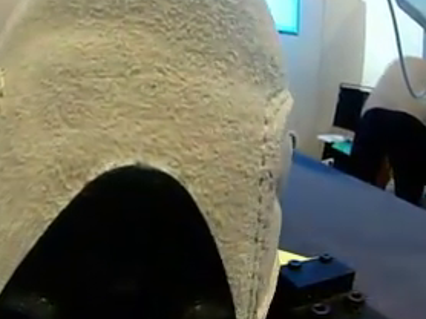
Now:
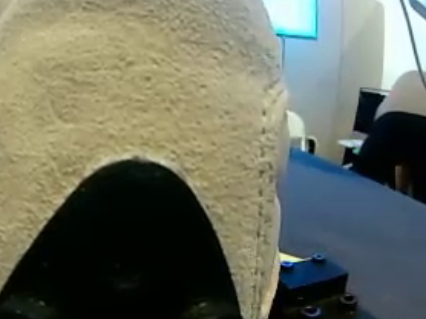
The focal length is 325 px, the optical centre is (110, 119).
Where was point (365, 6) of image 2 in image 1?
[347, 3]
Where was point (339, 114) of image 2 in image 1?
[319, 109]
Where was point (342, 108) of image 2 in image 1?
[322, 103]
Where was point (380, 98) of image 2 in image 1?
[363, 95]
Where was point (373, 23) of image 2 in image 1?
[354, 20]
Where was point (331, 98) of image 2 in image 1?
[312, 94]
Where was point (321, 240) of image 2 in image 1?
[310, 243]
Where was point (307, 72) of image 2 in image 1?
[287, 68]
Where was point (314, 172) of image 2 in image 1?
[298, 170]
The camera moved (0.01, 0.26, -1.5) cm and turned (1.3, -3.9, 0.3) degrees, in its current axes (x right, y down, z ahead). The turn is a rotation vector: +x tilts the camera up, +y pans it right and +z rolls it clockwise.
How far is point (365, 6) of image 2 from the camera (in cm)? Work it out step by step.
Same point in image 1: (347, 3)
Lens distortion: too large to triangulate
Depth ≈ 208.2 cm
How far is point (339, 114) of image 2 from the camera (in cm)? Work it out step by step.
Same point in image 1: (319, 109)
Lens distortion: too large to triangulate
Depth ≈ 214.1 cm
